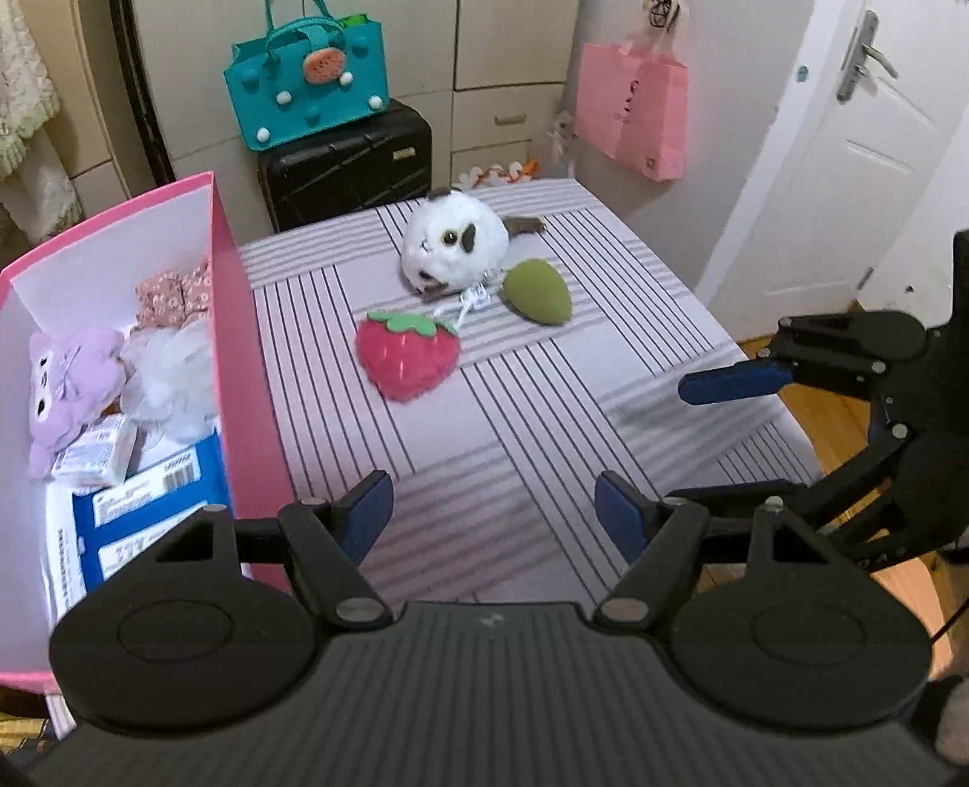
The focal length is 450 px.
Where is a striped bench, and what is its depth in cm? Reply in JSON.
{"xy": [545, 436], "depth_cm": 27.7}
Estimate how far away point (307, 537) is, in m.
0.09
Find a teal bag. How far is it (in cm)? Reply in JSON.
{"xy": [309, 91], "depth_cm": 66.3}
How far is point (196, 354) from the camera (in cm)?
22.1
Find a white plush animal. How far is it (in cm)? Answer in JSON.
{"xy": [455, 243], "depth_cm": 29.6}
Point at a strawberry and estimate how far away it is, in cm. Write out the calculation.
Pixel: (409, 358)
Opposite edges: (356, 355), (459, 360)
Size in the image = sqrt((459 - 356)**2 + (360 - 355)**2) = 103 px
Physical size ~ 6.3 cm
Depth = focal length * physical size / size in the image = 450 * 6.3 / 103 = 27.5 cm
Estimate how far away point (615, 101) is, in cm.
85.7
